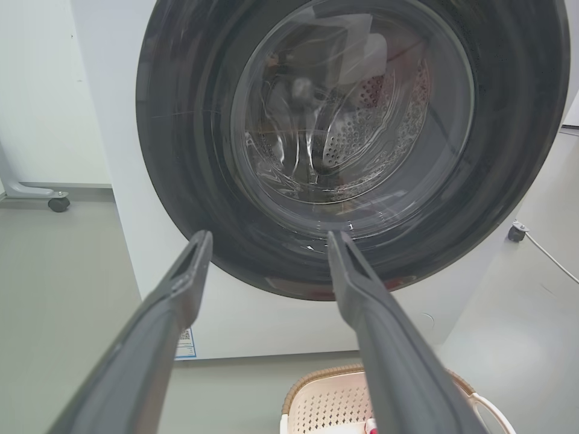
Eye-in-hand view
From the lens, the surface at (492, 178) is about 40 cm away.
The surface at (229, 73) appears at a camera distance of 32 cm.
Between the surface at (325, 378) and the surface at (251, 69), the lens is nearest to the surface at (251, 69).
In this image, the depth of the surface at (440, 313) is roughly 60 cm.
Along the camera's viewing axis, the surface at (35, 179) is 97 cm out.
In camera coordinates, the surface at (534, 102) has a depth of 35 cm.
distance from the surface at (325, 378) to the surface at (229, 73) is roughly 44 cm
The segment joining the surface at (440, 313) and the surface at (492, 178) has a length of 32 cm.
